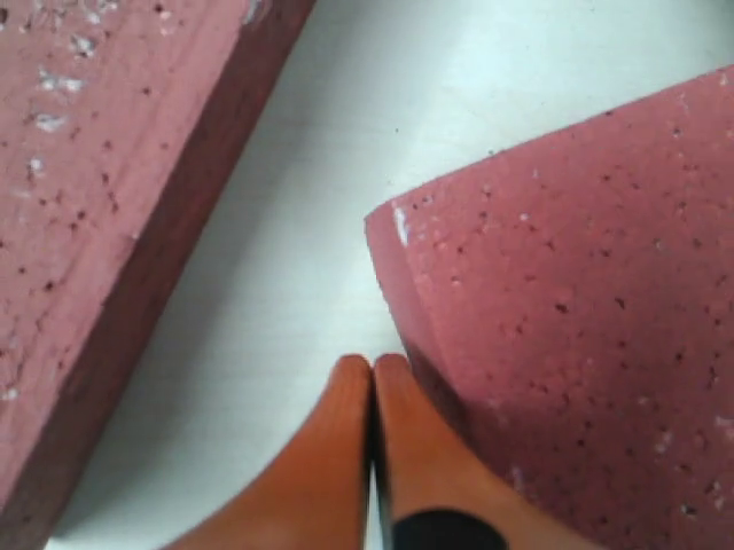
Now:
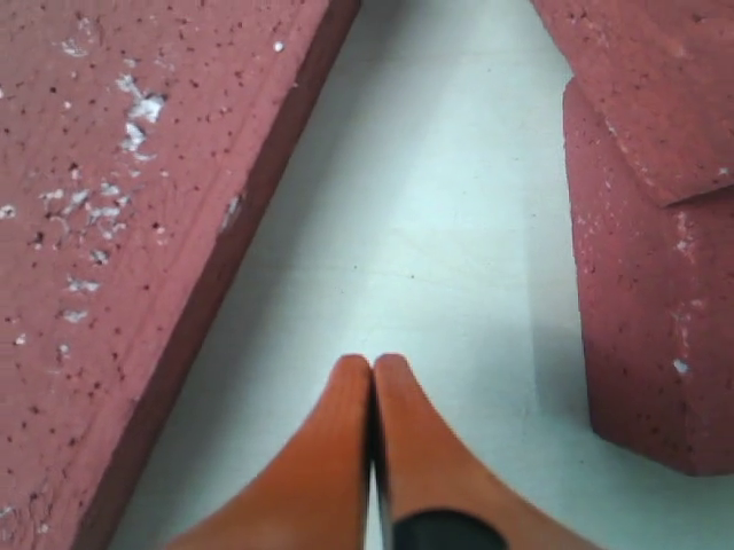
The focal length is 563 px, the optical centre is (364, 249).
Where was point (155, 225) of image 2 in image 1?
[157, 7]
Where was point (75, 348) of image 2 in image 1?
[51, 165]
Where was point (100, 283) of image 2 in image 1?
[84, 81]
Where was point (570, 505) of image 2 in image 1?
hidden
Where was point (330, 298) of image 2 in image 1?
[367, 165]
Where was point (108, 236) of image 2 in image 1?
[94, 19]
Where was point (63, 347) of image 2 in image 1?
[35, 163]
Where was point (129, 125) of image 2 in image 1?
out of view
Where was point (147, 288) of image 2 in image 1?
[147, 91]
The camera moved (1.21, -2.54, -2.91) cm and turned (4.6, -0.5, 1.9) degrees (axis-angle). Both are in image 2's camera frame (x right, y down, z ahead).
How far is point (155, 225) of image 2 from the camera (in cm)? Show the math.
Same point in image 1: (157, 7)
Lens distortion: small
With the camera's turn undone = (157, 7) rotated by (-4.6, 0.5, -1.9) degrees = (162, 66)
Disparity in y = 66 - 225 = -159 px
Pixels from centre = 66 - 249 = -183 px
Depth = (focal length × move down - pixels from centre × move ahead) / disparity = (563 × (-2.54) - (-183) × (-2.91)) / (-159) = (-1430.02 - 532.53) / (-159) = -1962.55 / (-159) = 12.3 cm
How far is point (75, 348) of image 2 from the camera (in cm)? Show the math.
Same point in image 1: (51, 165)
Lens distortion: small
With the camera's turn undone = (51, 165) rotated by (-4.6, 0.5, -1.9) degrees = (58, 221)
Disparity in y = 221 - 348 = -127 px
Pixels from centre = 221 - 249 = -28 px
Depth = (focal length × move down - pixels from centre × move ahead) / disparity = (563 × (-2.54) - (-28) × (-2.91)) / (-127) = (-1430.02 - 81.48) / (-127) = -1511.5 / (-127) = 11.9 cm
